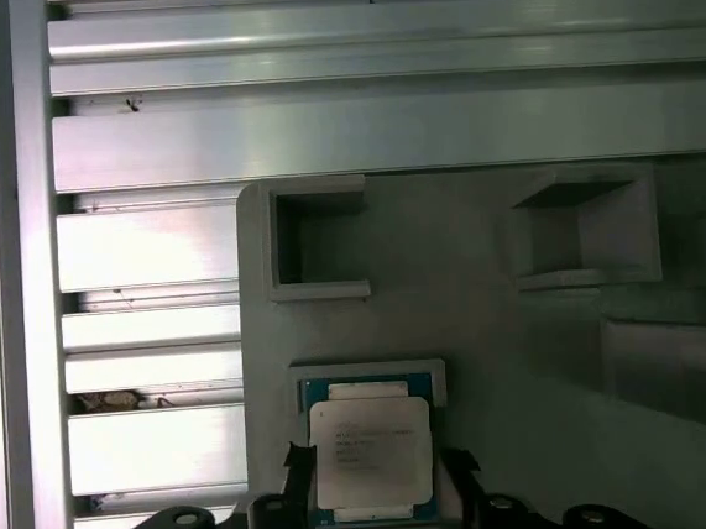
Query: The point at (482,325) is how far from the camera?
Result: About 19.1 cm.
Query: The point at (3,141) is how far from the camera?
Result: About 19.6 cm.
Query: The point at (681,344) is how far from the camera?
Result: About 15.2 cm.
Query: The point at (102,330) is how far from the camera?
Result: About 19.2 cm.
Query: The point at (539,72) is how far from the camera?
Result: About 20.8 cm.
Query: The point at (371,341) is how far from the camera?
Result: About 18.9 cm.
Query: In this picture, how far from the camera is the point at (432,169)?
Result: Roughly 20.2 cm from the viewpoint.
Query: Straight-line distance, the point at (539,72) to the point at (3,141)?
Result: Approximately 22.2 cm.
